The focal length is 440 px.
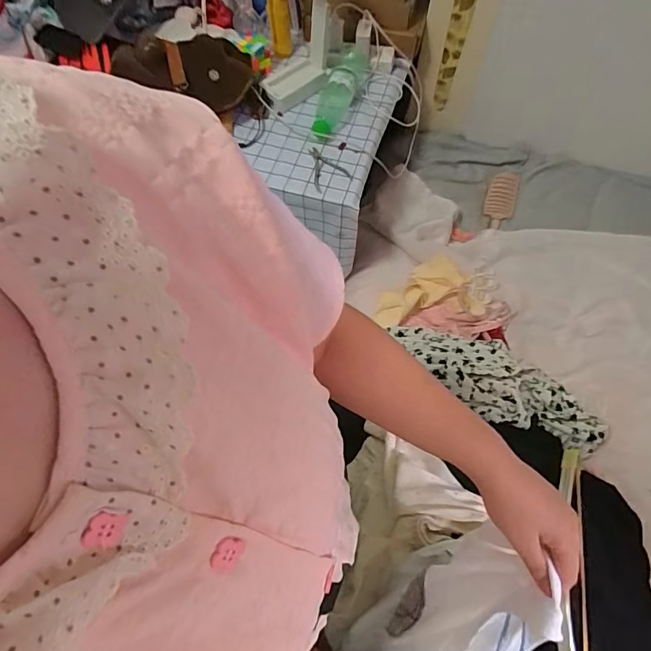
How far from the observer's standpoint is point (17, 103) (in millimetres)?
154

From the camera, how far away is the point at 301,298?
29.2 cm

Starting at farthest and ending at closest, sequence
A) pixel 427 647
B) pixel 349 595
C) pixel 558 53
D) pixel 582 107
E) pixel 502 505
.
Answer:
pixel 582 107
pixel 558 53
pixel 349 595
pixel 427 647
pixel 502 505

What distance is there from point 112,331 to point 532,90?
1331mm

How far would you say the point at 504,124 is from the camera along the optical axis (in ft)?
4.272

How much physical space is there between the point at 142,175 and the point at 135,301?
0.061 meters

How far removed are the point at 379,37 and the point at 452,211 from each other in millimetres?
406

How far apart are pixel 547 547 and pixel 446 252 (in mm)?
759

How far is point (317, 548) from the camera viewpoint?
0.821 feet

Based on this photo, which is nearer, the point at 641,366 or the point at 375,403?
the point at 375,403

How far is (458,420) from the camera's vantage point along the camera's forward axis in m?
0.371

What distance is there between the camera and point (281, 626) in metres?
0.233

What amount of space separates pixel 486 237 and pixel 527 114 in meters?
0.470

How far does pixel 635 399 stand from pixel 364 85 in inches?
33.44

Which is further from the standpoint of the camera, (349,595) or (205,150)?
(349,595)

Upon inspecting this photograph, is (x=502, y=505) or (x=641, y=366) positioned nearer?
(x=502, y=505)

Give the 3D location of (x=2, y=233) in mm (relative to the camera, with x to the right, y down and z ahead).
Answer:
(-116, -33, 158)

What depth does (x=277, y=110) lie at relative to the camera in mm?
906

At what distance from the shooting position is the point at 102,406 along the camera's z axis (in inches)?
7.14

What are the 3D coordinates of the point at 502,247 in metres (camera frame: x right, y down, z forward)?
(0.413, -0.183, 1.034)

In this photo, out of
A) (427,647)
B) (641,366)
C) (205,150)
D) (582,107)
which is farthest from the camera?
(582,107)

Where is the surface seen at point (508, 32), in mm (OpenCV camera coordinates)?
(437, -697, 1054)

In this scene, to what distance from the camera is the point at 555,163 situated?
108.2cm
